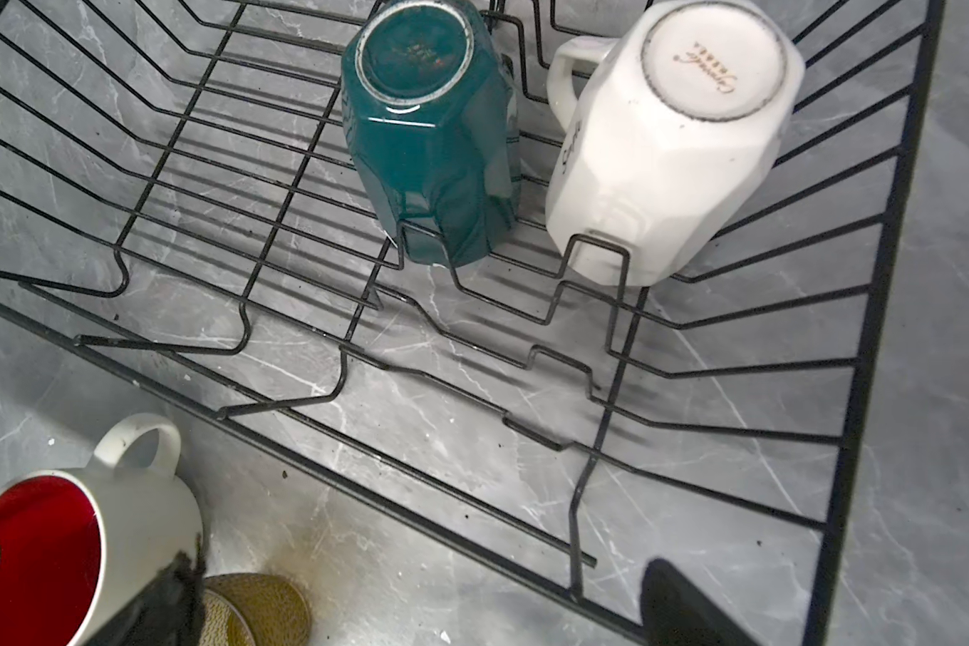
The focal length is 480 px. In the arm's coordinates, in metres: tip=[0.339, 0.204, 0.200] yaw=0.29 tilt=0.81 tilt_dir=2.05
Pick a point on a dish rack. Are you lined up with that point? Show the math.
Dish rack: at (129, 118)
Spot straight below the gripper: (454, 540)
Error right in the picture ≈ -0.272 m
Error up in the picture ≈ 0.287 m
Picture right, in the arm's axes = (cos(yaw), sin(yaw)) = (cos(0.29), sin(0.29)) = (0.958, 0.286)
Picture up, in the arm's axes = (-sin(yaw), cos(yaw)) = (-0.286, 0.958)
Move = error right · picture right + error up · picture up = -0.272 · (0.958, 0.286) + 0.287 · (-0.286, 0.958) = (-0.343, 0.197) m
New position = tip + move = (0.339, 0.204) + (-0.343, 0.197) = (-0.004, 0.401) m
Distance to move = √((-0.343)² + 0.197²) = 0.396 m
Lined up (within 0.02 m)? 0.396 ≥ 0.02, so no
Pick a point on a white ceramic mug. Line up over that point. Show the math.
White ceramic mug: at (77, 546)
Spot straight below the gripper: (454, 540)
Error right in the picture ≈ -0.230 m
Error up in the picture ≈ -0.013 m
Picture right, in the arm's axes = (cos(yaw), sin(yaw)) = (cos(0.29), sin(0.29)) = (0.958, 0.286)
Picture up, in the arm's axes = (-sin(yaw), cos(yaw)) = (-0.286, 0.958)
Move = error right · picture right + error up · picture up = -0.230 · (0.958, 0.286) + (-0.013) · (-0.286, 0.958) = (-0.217, -0.078) m
New position = tip + move = (0.339, 0.204) + (-0.217, -0.078) = (0.122, 0.126) m
Distance to move = √((-0.217)² + (-0.078)²) = 0.231 m
Lined up before moving (within 0.02 m)? 0.231 ≥ 0.02, so no
